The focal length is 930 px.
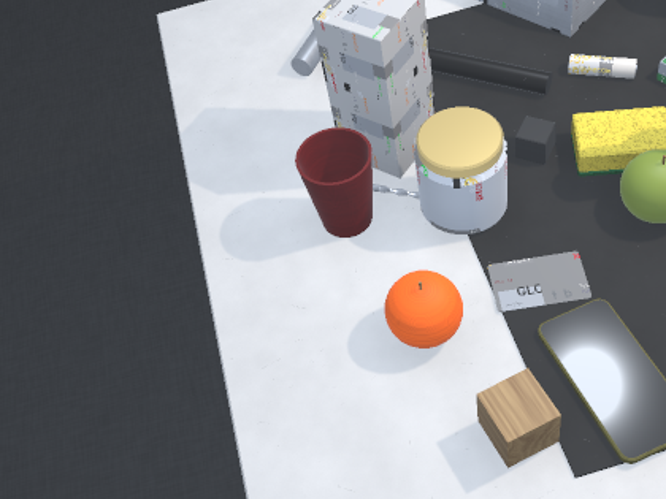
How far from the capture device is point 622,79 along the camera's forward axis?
3.297ft

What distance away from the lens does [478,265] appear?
2.928 feet

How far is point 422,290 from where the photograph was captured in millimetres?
807

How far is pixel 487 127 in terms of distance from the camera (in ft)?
2.82

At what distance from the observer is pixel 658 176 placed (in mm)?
841

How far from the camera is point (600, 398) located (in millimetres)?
780

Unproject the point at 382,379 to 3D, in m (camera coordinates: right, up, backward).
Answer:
(0.045, -0.116, -0.835)

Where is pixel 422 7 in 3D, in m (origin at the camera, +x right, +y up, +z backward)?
(0.083, 0.225, -0.862)

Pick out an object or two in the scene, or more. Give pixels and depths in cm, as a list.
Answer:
- phone (617, 380): 78.7 cm
- card (538, 281): 86.7 cm

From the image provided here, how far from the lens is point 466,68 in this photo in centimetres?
102.2

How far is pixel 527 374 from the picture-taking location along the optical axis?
76.2cm
